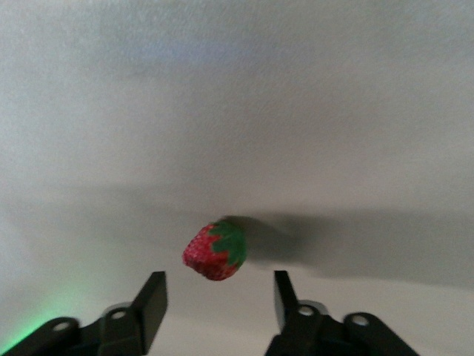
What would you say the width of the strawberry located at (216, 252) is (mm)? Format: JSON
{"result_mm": 30}
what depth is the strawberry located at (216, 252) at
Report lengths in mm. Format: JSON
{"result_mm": 153}
